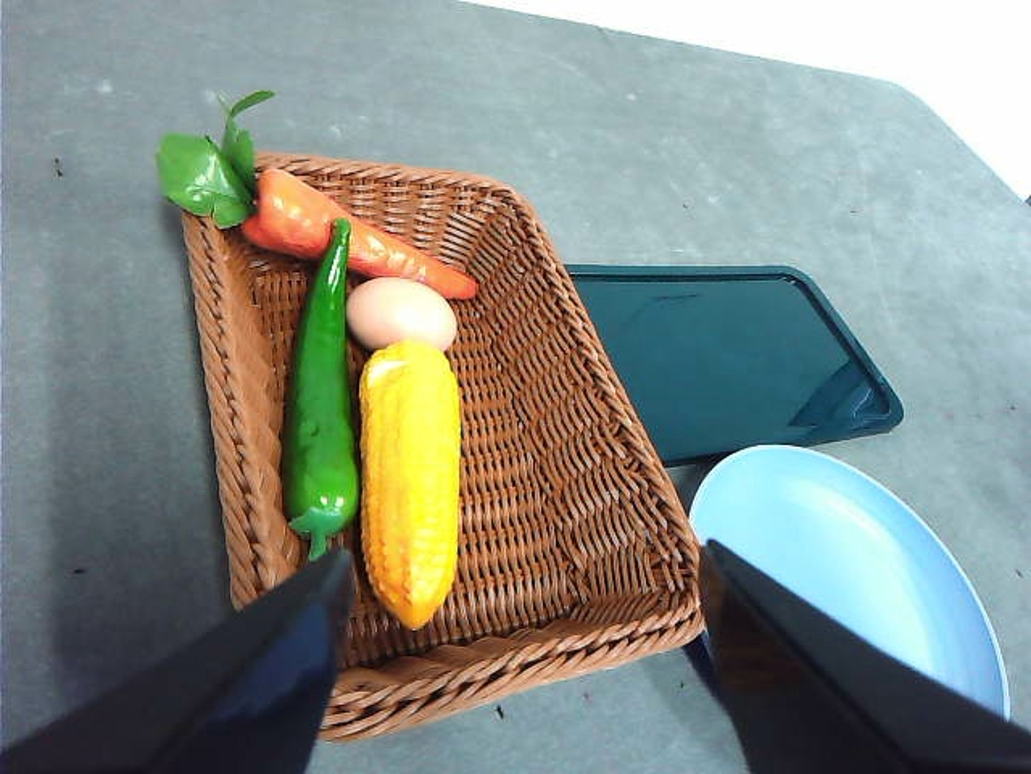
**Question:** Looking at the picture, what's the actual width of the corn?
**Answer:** approx. 42 millimeters

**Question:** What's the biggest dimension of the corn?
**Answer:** approx. 137 millimeters

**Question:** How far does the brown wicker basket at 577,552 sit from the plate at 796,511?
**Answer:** approx. 173 millimeters

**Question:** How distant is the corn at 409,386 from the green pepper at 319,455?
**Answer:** approx. 52 millimeters

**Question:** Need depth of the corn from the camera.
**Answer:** approx. 345 millimeters

